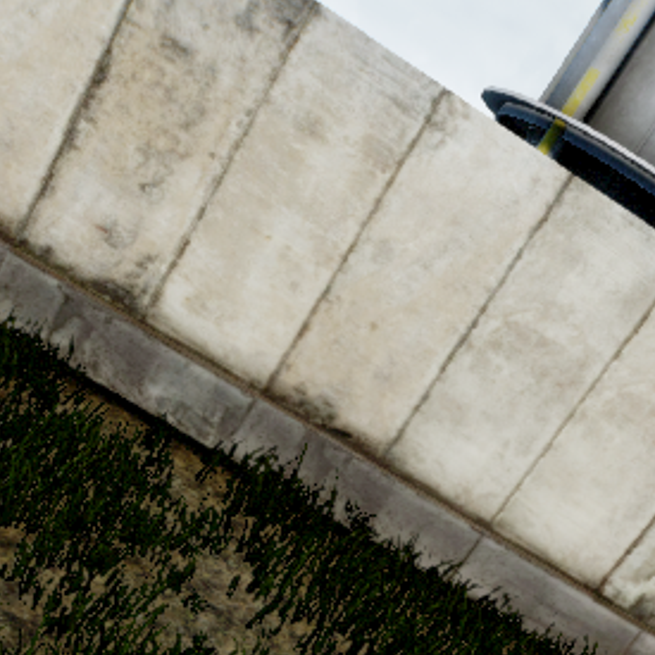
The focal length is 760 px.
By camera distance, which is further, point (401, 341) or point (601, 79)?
point (601, 79)

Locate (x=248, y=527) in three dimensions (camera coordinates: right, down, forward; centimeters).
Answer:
(-65, 170, 630)

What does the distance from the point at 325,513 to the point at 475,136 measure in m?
3.51

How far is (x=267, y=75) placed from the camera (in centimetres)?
631

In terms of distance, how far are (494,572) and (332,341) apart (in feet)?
8.72

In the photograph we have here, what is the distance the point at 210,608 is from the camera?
502cm

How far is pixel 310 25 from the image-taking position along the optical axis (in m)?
6.22

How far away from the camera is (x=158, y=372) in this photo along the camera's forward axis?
22.3 feet

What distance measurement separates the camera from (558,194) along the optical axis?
20.6 feet

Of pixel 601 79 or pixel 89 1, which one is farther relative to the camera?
pixel 601 79

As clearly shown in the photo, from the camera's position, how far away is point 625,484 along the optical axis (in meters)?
6.69

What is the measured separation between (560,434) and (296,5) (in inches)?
163

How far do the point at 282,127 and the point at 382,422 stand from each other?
263 cm

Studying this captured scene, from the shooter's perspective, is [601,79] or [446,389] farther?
[601,79]

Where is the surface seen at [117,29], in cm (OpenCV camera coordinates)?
(-163, -230, 634)

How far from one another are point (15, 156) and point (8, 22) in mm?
1002

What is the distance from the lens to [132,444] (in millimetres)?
6067

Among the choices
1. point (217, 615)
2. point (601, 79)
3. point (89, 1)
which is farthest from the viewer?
point (601, 79)

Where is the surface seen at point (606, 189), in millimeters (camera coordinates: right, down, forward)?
(4462, -2142, 12299)

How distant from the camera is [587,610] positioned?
22.6 ft

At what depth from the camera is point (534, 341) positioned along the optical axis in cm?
652

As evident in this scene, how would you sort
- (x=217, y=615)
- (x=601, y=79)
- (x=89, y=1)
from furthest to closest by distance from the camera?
(x=601, y=79) > (x=89, y=1) > (x=217, y=615)

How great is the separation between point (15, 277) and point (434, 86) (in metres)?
3.85
